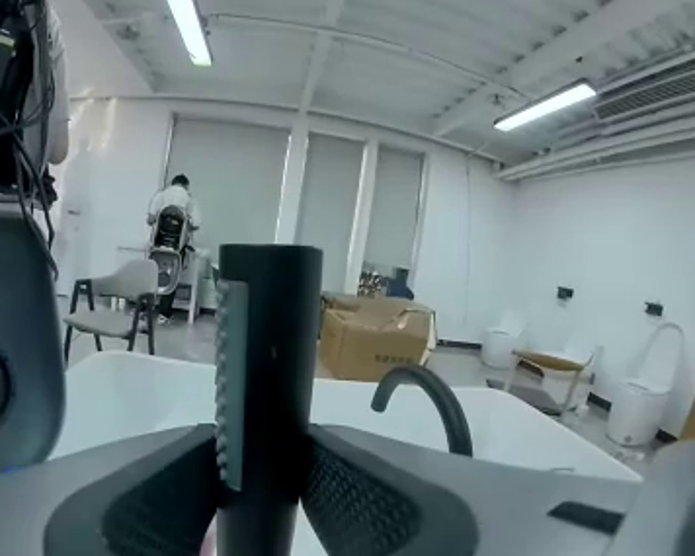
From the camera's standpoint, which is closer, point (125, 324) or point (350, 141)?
point (125, 324)

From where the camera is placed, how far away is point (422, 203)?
12.933ft

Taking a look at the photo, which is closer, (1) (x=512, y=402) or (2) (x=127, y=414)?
(2) (x=127, y=414)

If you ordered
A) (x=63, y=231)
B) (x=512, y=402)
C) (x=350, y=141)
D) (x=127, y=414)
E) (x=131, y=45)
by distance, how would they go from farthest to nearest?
(x=350, y=141), (x=63, y=231), (x=131, y=45), (x=512, y=402), (x=127, y=414)

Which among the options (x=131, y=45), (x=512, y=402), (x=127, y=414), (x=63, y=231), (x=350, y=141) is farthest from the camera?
(x=350, y=141)

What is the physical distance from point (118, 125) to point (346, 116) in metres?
2.790

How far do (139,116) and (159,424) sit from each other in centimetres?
368.0

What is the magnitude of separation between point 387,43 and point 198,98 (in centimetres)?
226.8

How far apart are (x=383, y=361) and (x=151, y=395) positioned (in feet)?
6.474

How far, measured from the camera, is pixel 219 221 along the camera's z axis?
10.646 ft

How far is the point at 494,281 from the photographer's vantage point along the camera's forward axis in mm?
4320

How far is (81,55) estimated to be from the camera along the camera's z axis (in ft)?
5.980

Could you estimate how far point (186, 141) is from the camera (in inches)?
119.67

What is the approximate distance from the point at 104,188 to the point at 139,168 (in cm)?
50.4

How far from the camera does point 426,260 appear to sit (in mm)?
3974

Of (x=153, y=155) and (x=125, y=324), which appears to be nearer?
(x=125, y=324)

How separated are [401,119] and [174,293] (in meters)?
3.331

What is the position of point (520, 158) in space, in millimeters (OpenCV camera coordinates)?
(2532, -1652, 4067)

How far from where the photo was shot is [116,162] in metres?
2.646

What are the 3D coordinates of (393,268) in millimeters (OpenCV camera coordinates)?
(604, -127, 4004)

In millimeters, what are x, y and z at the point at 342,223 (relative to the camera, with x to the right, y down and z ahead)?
(-48, -691, 3781)

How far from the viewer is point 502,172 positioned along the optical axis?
4024 mm

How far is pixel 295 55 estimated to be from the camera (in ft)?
7.913
